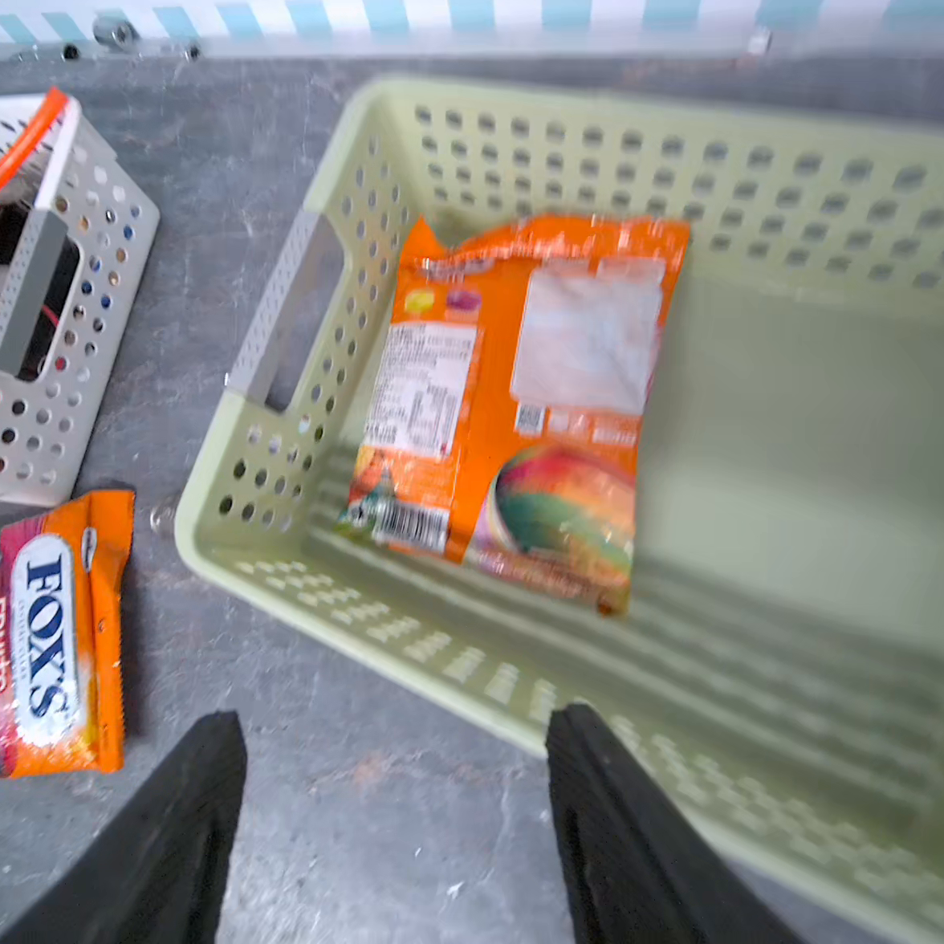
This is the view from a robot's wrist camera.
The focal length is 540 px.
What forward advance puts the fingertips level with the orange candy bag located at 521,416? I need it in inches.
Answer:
around 6.2 inches
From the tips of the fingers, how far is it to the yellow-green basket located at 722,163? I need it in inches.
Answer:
around 8.9 inches
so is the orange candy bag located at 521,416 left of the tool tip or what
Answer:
no
